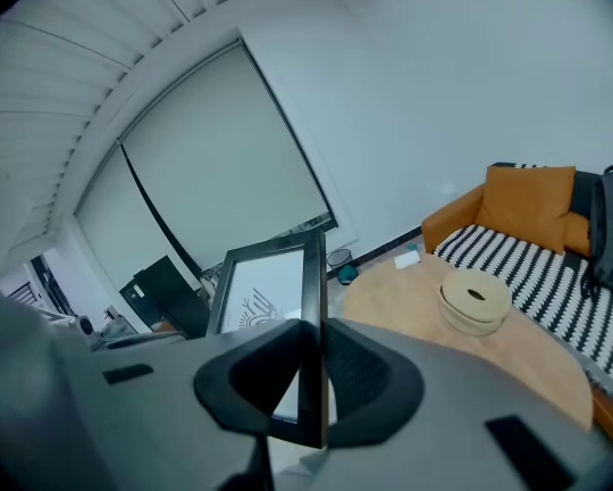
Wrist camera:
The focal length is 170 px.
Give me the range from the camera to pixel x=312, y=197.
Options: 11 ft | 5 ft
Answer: 5 ft
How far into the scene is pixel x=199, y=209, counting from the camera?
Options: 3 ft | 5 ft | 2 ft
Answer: 5 ft
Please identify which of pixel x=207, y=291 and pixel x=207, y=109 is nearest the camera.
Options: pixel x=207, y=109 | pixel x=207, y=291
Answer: pixel x=207, y=109
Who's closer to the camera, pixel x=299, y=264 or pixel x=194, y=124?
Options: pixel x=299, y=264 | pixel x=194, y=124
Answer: pixel x=299, y=264
